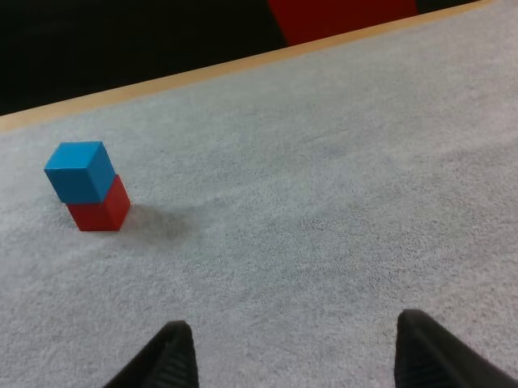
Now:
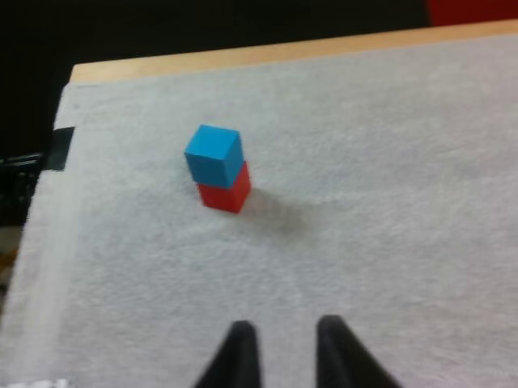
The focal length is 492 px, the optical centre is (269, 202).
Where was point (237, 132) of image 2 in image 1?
[101, 142]
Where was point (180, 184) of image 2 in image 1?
[54, 217]
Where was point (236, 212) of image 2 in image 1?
[117, 229]
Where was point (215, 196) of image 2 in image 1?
[89, 215]
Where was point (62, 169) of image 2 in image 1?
out of view
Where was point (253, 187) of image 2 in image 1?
[133, 204]
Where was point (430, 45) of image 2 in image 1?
[288, 60]
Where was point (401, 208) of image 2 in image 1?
[280, 193]
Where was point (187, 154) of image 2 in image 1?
[47, 171]
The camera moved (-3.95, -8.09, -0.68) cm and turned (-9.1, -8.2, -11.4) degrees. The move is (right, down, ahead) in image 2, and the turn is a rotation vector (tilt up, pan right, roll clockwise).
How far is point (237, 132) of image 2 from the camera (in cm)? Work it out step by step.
Same point in image 1: (101, 142)
Lens distortion: small
With the camera's turn undone = (101, 142) rotated by (9.1, 8.2, 11.4) degrees = (194, 39)
Shift in y = 39 − 132 = -93 px
Pixels from centre = 39 − 202 = -163 px
Depth = (focal length × move down − pixels from centre × move ahead) / shift = (492 × (-8.09) − (-163) × (-0.68)) / (-93) = (-3980.28 − 110.84) / (-93) = -4091.12 / (-93) = 44.0 cm
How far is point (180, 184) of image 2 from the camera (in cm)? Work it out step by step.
Same point in image 1: (54, 217)
Lens distortion: small
With the camera's turn undone = (54, 217) rotated by (9.1, 8.2, 11.4) degrees = (140, 105)
Shift in y = 105 − 184 = -79 px
Pixels from centre = 105 − 202 = -97 px
Depth = (focal length × move down − pixels from centre × move ahead) / shift = (492 × (-8.09) − (-97) × (-0.68)) / (-79) = (-3980.28 − 65.96) / (-79) = -4046.24 / (-79) = 51.2 cm
